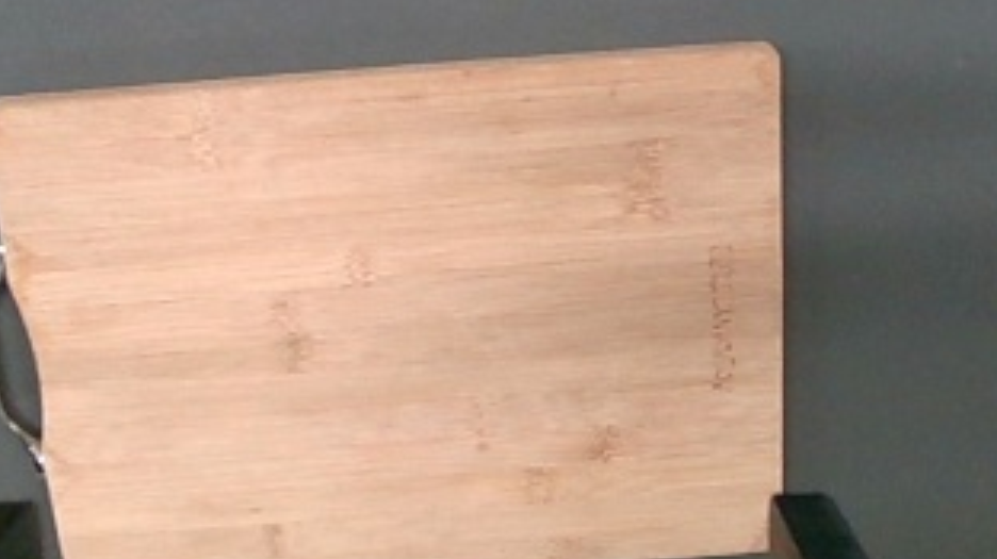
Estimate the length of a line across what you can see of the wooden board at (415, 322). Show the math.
Real span: about 32.4 cm
Edge pixels: (36, 350), (782, 296)
Span in the image = sqrt((782 - 36)^2 + (350 - 296)^2) = 748 px
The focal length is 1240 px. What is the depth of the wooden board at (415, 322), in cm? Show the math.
Distance from the camera = focal length * real span / span in the image = 1240 * 32.4 / 748 = 53.7 cm
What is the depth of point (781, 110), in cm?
52.7
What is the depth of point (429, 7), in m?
0.51
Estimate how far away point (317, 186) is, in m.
0.52
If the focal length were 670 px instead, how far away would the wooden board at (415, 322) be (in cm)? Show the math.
Distance from the camera = focal length * real span / span in the image = 670 * 32.4 / 748 = 29.0 cm
